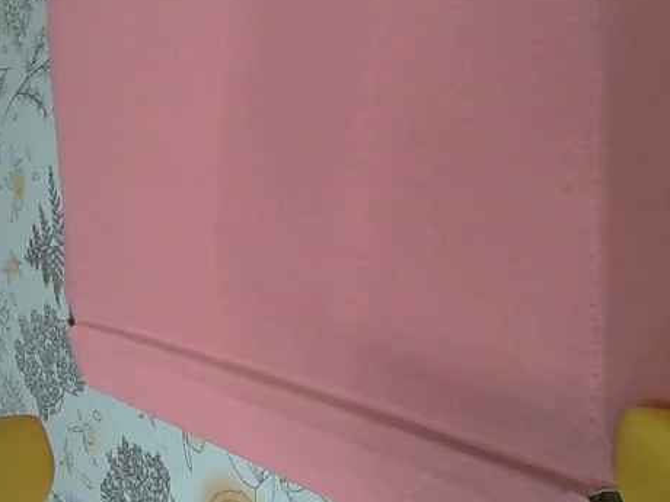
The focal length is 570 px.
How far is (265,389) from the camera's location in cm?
15.9

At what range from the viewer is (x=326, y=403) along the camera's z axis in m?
0.144

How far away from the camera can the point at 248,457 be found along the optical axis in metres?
0.169

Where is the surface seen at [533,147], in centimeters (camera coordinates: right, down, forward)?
(3.6, -1.9, 10.2)

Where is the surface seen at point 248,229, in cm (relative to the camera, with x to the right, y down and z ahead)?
(-2.4, -0.6, 15.5)

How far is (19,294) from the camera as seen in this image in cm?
27.5

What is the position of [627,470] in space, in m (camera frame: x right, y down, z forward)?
(0.047, 0.036, 0.094)

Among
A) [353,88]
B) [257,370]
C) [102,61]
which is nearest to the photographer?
[353,88]

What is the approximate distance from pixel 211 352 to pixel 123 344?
0.053 meters

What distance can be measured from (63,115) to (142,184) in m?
0.063

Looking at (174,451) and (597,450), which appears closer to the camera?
(597,450)

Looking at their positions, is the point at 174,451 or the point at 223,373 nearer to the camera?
the point at 223,373

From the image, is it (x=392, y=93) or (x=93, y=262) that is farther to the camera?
(x=93, y=262)

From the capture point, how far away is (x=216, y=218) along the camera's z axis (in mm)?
164

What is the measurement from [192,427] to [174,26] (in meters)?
0.126

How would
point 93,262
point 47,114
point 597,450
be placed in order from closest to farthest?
point 597,450 < point 93,262 < point 47,114

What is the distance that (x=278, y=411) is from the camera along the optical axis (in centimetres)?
15.6

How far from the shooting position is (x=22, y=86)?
0.253 meters

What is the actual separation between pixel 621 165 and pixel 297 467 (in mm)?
111

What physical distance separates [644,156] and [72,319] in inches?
8.84

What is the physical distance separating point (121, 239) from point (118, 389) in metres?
0.059

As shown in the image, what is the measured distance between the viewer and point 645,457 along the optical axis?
8.9 centimetres

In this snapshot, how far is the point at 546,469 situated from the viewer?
0.109 meters
